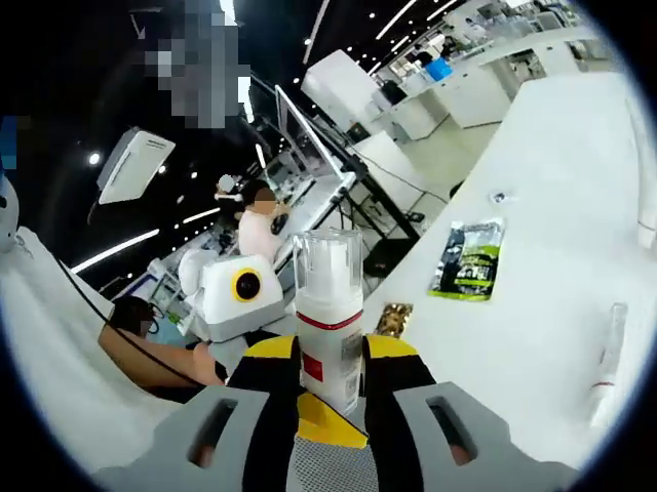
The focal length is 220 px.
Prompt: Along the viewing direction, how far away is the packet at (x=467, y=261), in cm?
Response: about 29.4 cm

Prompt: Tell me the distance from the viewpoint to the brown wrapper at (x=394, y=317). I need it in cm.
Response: about 33.7 cm

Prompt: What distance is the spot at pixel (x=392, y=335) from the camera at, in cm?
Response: about 31.2 cm

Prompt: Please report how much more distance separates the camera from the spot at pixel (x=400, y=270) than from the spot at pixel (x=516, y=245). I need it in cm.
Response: about 17.8 cm

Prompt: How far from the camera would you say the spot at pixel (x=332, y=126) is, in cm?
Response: about 492.7 cm

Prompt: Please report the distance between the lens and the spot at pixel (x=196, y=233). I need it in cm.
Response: about 445.5 cm

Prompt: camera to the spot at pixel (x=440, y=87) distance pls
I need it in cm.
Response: about 194.6 cm

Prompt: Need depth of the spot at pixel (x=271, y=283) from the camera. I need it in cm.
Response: about 17.7 cm

